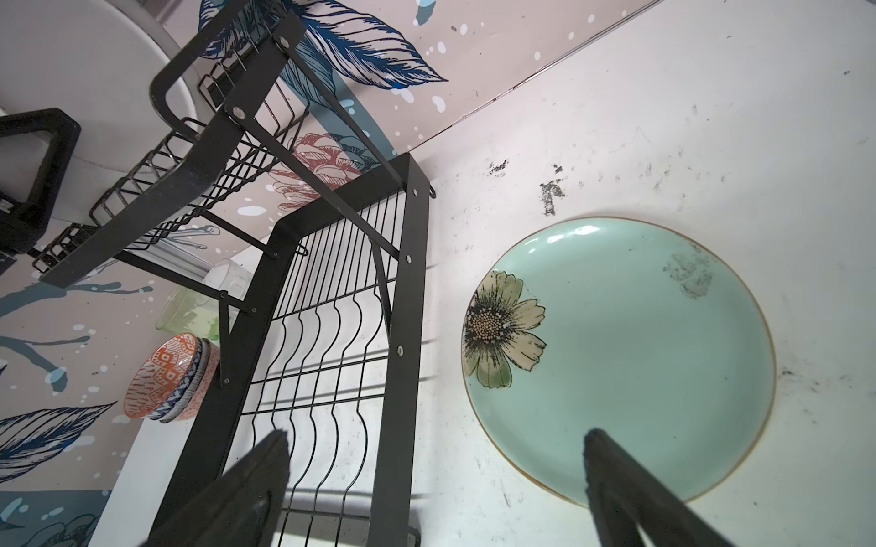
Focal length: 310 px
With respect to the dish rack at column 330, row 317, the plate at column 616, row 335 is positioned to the right in the frame.
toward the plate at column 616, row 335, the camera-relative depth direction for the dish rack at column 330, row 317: closer
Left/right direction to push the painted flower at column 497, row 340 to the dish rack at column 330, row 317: left.
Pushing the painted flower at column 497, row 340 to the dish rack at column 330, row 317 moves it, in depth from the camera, farther
